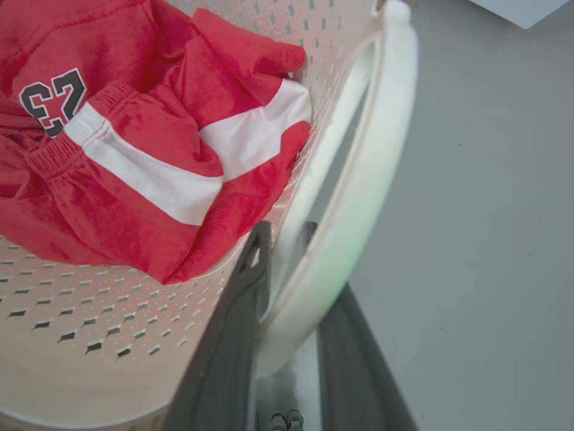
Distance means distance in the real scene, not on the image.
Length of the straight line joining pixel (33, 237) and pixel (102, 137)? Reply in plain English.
Looks like 8.1 cm.
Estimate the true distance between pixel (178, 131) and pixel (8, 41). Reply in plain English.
Just about 13.1 cm.
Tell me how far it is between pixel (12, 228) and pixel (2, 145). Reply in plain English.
They're about 5.8 cm apart.
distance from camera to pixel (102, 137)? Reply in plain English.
That's 17.1 cm.
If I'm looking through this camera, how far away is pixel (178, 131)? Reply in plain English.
It's about 18.0 cm away.
